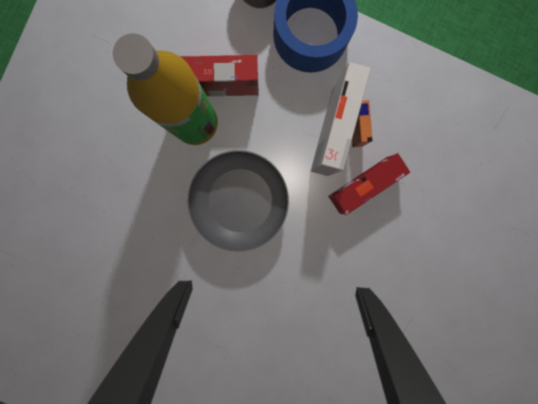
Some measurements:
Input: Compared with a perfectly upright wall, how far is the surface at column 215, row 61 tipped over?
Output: 90 degrees
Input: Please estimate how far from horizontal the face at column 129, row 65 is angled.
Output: 0 degrees
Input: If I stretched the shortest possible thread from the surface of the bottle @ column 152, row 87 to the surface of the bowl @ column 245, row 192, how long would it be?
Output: 2.9cm
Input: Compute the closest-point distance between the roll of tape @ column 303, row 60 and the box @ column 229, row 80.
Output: 3.8cm
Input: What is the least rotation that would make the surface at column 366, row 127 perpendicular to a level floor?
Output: 90 degrees
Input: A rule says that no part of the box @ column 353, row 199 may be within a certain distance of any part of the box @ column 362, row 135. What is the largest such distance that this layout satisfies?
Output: 3.1cm
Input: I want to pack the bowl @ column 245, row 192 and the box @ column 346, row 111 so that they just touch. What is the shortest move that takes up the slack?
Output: 4.1cm
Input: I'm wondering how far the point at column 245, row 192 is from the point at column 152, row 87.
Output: 20.4cm
